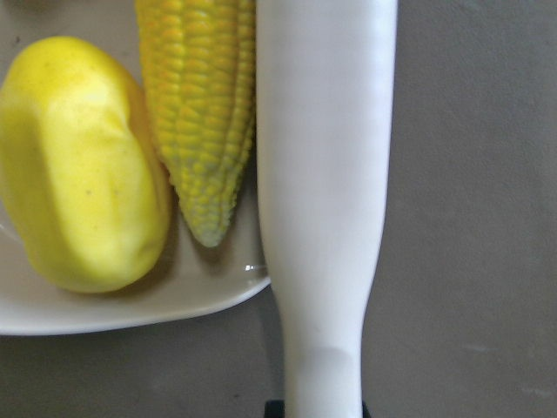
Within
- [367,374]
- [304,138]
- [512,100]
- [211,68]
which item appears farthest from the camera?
[367,374]

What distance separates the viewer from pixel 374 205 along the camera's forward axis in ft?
0.348

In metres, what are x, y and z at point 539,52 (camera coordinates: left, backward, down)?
(-0.101, -0.156, -0.060)

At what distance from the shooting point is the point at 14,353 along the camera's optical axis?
0.727 feet

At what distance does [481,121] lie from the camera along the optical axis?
164mm

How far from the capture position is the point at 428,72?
0.535 ft

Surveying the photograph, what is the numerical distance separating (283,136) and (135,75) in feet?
0.343

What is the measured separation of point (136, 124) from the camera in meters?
0.139

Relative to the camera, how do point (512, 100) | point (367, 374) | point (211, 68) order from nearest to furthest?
point (211, 68) < point (512, 100) < point (367, 374)

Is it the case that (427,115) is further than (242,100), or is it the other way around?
(427,115)

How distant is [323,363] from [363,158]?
2.15 inches

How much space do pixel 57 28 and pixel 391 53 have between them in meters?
0.153

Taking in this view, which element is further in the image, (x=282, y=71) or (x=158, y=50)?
(x=158, y=50)

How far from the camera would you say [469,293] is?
178 millimetres

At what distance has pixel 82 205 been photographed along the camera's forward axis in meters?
0.133

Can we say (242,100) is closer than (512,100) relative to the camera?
Yes

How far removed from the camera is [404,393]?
0.629 feet

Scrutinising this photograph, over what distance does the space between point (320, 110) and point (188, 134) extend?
50 mm

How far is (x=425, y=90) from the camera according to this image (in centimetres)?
16.5

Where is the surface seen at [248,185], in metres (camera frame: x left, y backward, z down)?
(0.013, -0.173, -0.010)

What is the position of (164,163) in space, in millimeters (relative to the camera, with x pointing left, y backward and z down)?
(40, -140, -15)

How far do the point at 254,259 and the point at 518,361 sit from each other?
128 mm

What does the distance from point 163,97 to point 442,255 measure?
5.17 inches
